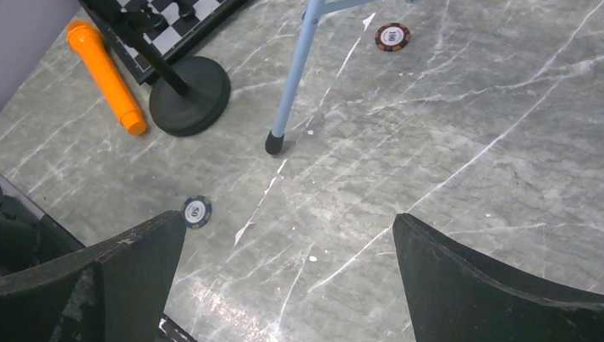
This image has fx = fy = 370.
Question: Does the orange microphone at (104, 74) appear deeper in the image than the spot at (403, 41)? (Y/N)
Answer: Y.

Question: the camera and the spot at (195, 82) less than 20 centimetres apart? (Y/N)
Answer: N.

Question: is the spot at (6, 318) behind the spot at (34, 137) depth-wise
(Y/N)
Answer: N.

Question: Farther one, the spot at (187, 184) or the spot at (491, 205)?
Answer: The spot at (187, 184).

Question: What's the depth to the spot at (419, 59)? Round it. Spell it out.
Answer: Forty-two centimetres.

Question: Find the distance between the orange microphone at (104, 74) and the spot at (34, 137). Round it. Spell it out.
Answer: Sixteen centimetres.

